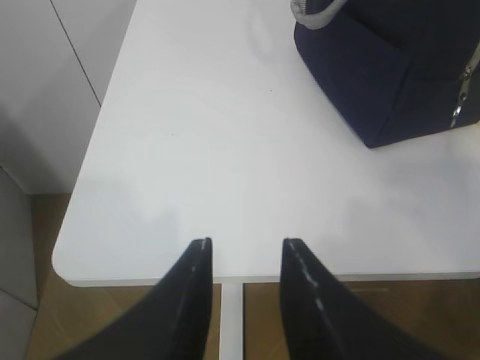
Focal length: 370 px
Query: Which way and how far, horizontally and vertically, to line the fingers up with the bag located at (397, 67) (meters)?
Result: right: 0.138 metres, up: 0.040 metres
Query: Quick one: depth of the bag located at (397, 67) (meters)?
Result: ~0.337 metres
